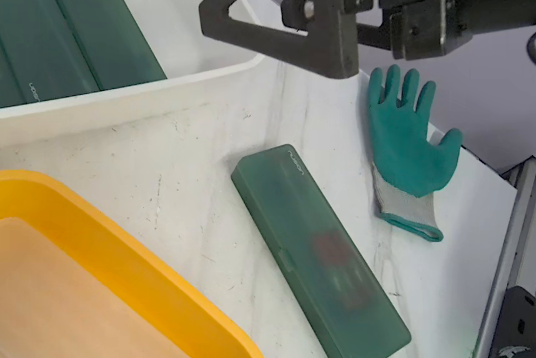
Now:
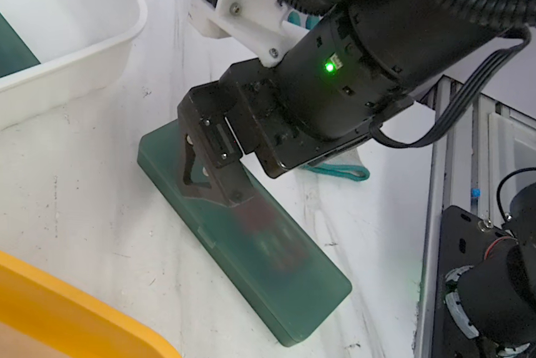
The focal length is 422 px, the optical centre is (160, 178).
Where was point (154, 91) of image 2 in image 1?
[253, 114]
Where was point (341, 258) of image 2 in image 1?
[403, 309]
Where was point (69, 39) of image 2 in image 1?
[186, 52]
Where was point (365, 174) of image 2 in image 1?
[438, 236]
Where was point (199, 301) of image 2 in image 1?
[269, 315]
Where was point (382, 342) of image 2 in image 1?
out of view
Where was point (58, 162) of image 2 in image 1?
[163, 162]
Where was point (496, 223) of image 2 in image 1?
out of view
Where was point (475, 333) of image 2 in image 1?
out of view
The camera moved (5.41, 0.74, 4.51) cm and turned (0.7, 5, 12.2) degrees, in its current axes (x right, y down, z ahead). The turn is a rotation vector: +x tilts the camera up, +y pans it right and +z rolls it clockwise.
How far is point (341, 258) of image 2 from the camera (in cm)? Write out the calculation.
In image 1: (403, 309)
Lens distortion: small, but non-square pixels can throw off triangulation
Depth by eye ≈ 37.5 cm
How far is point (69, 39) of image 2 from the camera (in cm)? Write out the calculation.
In image 1: (186, 52)
Lens distortion: small, but non-square pixels can throw off triangulation
Depth by eye ≈ 45.3 cm
